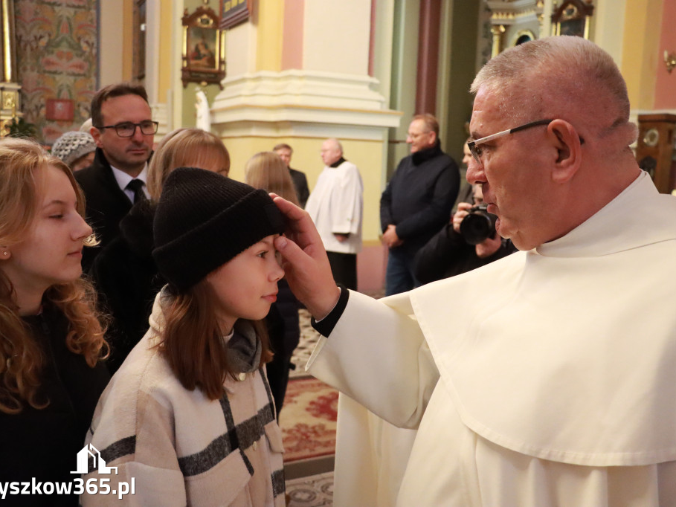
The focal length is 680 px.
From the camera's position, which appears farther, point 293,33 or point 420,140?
point 293,33

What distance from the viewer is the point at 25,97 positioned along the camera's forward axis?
43.4 feet

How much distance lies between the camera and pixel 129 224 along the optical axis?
217cm

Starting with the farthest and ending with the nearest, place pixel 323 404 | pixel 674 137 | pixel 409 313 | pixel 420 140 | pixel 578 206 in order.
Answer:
pixel 674 137
pixel 420 140
pixel 323 404
pixel 409 313
pixel 578 206

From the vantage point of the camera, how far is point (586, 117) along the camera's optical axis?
1.40 m

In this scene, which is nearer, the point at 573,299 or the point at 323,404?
the point at 573,299

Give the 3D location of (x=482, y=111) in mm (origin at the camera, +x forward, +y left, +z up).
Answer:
(1512, -323, 317)

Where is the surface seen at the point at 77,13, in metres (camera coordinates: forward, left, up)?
(13.54, 5.15, 4.76)

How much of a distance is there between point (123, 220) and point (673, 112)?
6.82 metres

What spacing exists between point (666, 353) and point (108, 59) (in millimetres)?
14389

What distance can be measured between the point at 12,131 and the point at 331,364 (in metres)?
8.85

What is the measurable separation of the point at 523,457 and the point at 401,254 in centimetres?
416

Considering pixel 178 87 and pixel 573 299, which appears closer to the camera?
pixel 573 299

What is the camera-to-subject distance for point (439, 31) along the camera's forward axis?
11809 mm

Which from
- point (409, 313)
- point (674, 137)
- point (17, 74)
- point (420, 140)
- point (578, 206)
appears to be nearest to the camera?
point (578, 206)

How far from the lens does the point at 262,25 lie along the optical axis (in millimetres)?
7473

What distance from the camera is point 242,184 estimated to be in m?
1.51

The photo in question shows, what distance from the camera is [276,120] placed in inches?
282

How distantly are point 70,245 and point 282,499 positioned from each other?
80 centimetres

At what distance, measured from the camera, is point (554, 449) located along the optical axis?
124 cm

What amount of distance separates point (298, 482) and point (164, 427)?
6.92 ft

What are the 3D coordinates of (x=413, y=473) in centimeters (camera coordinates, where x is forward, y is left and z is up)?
(148, -17, -48)

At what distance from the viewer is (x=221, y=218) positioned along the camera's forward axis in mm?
1447
